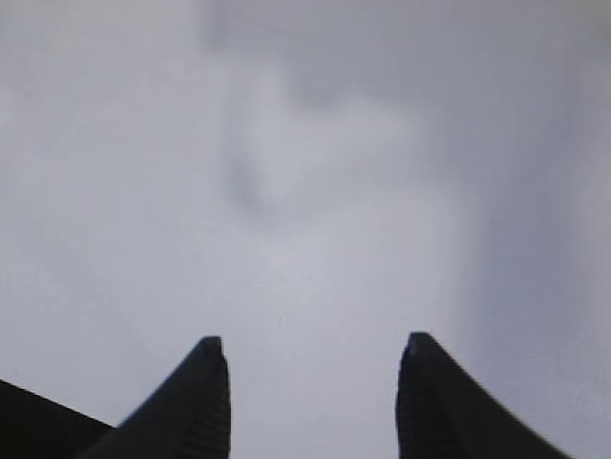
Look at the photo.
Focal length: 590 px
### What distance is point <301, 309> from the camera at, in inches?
Roughly 11.1 in

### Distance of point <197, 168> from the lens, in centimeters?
Roughly 27.0 cm

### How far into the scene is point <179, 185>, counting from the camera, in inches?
Roughly 10.7 in

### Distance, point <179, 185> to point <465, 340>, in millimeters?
Roughly 152 mm

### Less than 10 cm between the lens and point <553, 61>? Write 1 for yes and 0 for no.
0

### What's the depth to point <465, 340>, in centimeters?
Roughly 28.1 cm

